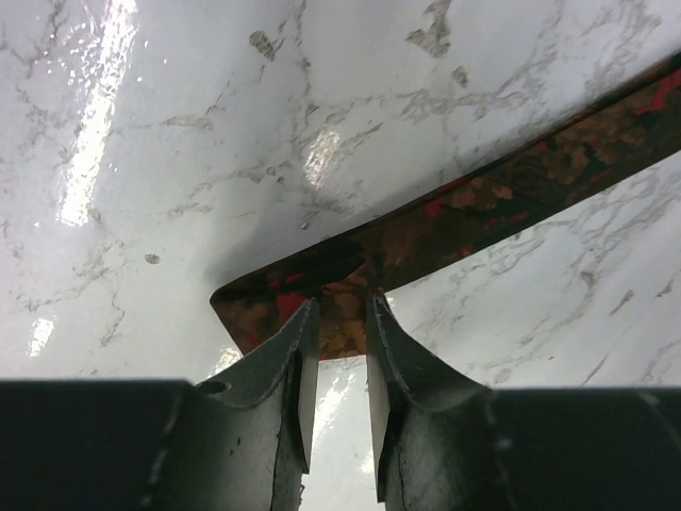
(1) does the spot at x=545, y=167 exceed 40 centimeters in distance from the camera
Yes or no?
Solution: no
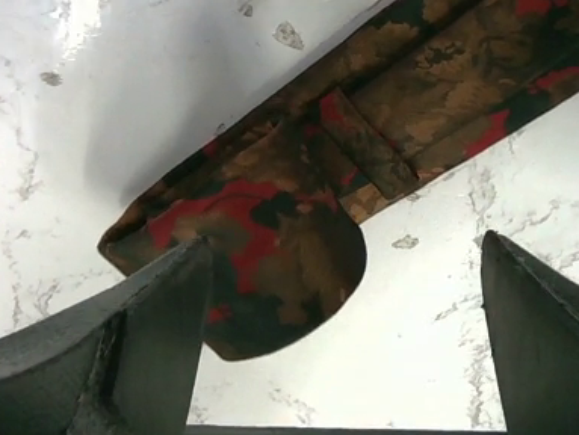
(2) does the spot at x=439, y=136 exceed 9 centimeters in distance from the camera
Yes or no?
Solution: yes
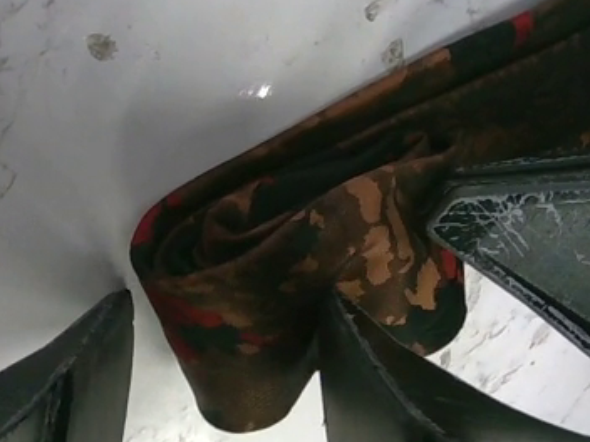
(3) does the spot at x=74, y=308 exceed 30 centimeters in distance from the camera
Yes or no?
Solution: no
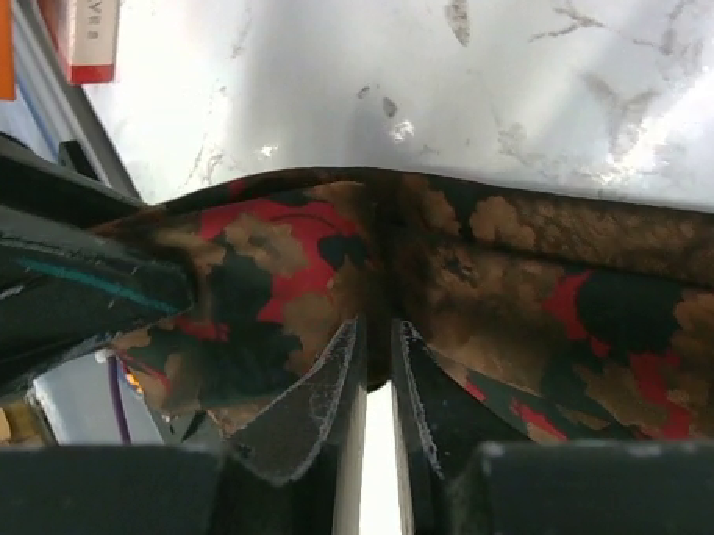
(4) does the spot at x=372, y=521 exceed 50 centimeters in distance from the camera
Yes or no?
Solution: no
